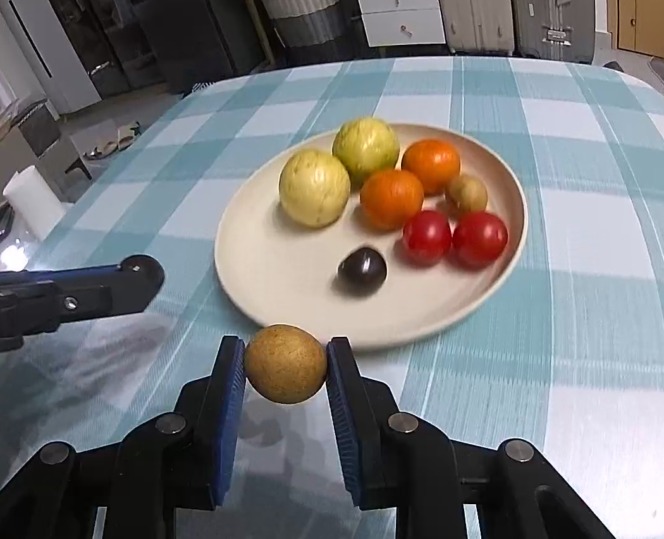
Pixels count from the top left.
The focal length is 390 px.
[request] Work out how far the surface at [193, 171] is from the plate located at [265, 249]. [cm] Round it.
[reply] That's roughly 17cm.
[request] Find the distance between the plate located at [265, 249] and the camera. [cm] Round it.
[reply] Maybe 26cm.
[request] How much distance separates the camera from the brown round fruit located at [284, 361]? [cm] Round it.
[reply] Its depth is about 11cm.
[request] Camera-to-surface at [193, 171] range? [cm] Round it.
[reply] Roughly 37cm.
